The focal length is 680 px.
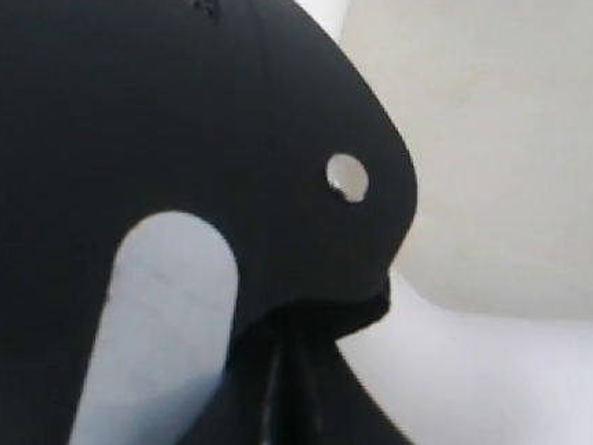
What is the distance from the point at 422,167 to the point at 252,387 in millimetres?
620

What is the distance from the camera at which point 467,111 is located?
0.64 meters

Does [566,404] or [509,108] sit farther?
[509,108]

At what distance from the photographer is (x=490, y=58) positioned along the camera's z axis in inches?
24.70

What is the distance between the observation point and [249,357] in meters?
0.10

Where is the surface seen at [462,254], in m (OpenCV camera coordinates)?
(0.141, 0.027, 0.584)

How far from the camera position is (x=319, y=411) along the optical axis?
0.09 meters

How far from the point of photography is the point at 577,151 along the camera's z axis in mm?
484

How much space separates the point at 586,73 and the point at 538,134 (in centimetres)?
5.7

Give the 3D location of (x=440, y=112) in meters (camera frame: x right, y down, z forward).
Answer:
(0.146, -0.112, 0.691)

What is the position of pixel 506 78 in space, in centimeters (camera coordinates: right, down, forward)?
(18.3, -12.6, 59.3)

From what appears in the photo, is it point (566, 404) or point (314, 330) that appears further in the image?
point (566, 404)

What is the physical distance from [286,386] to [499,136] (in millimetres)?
520

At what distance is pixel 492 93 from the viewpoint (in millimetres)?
609

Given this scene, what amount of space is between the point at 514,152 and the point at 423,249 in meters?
0.14

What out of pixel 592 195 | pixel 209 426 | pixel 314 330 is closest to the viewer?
pixel 209 426

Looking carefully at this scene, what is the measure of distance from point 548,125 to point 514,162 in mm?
41

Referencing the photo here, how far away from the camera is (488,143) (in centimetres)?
59.1

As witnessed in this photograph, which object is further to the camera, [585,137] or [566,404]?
[585,137]

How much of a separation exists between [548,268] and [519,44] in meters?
0.22

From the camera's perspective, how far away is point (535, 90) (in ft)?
1.80

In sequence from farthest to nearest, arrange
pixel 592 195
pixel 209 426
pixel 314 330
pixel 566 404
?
pixel 592 195 → pixel 566 404 → pixel 314 330 → pixel 209 426

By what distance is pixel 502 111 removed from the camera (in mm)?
584
